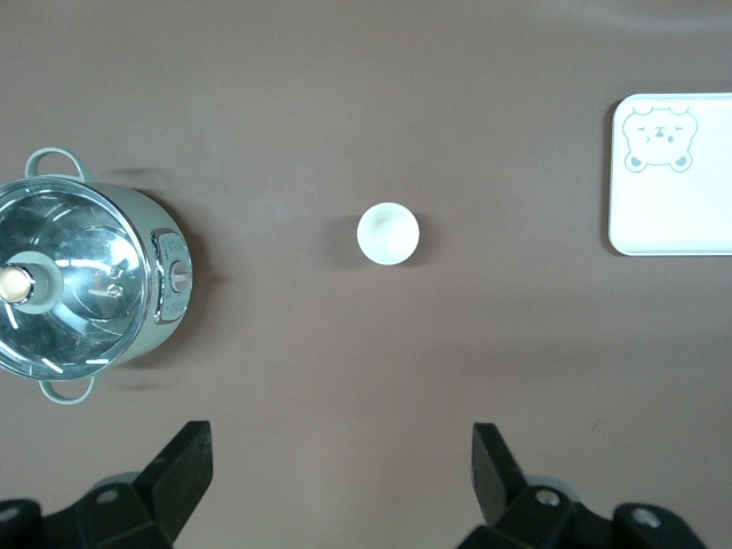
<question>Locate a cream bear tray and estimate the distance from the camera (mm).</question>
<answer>(x=675, y=217), 618 mm</answer>
